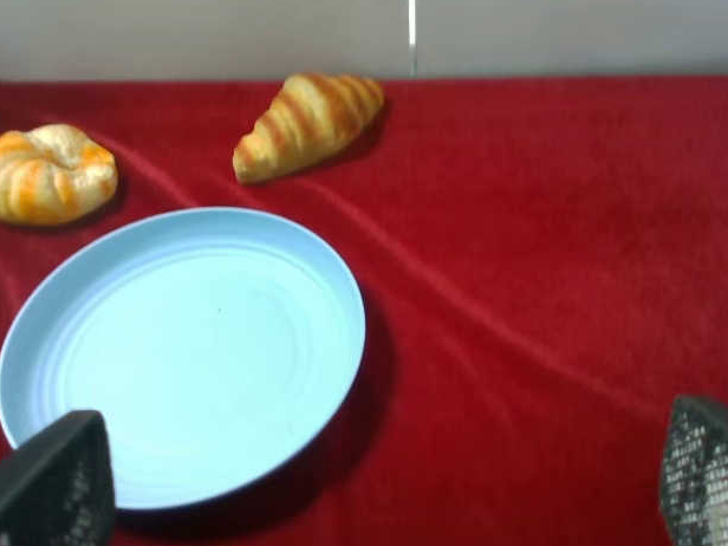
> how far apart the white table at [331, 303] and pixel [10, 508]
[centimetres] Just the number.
Not in frame.
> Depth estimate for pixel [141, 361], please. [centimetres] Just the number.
46.7
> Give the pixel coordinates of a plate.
[183, 355]
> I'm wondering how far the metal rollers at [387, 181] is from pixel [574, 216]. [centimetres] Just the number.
Not in the image.
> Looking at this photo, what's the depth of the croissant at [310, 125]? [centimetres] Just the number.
57.5
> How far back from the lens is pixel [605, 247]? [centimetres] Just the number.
51.5
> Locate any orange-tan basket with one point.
Not in this picture.
